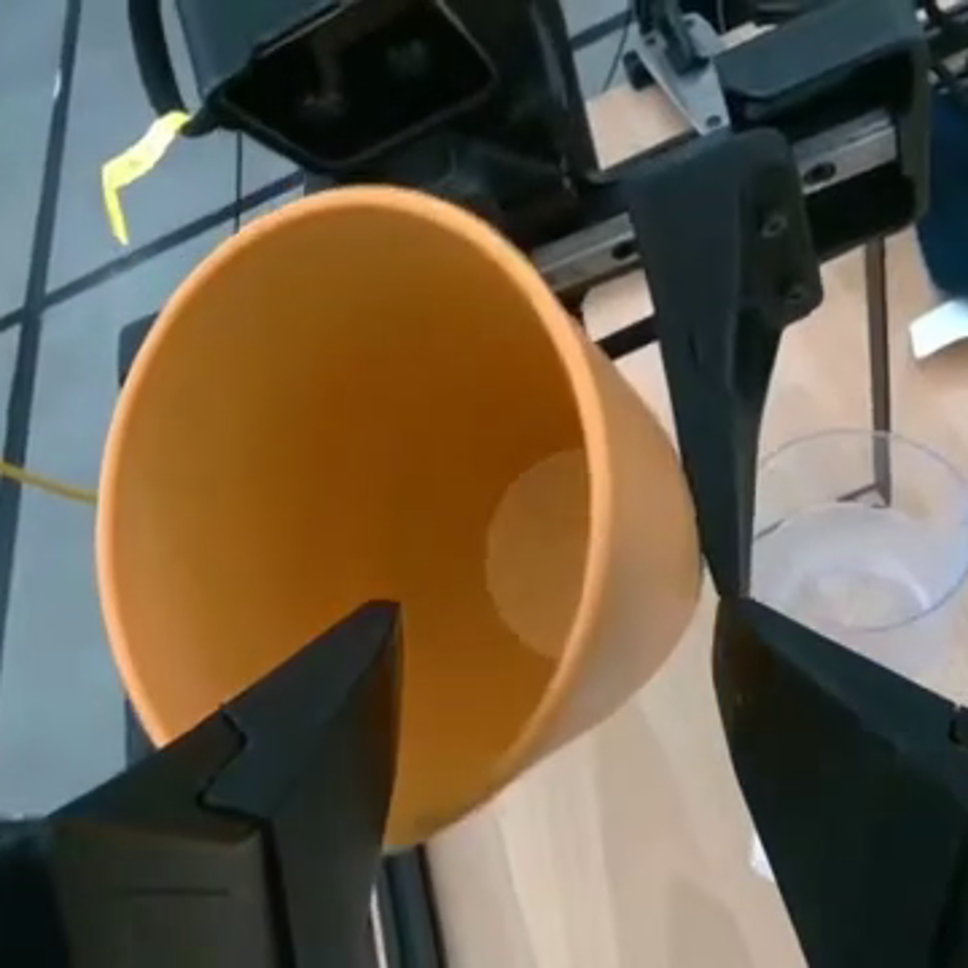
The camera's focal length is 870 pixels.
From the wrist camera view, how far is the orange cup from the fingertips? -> About 57 mm.
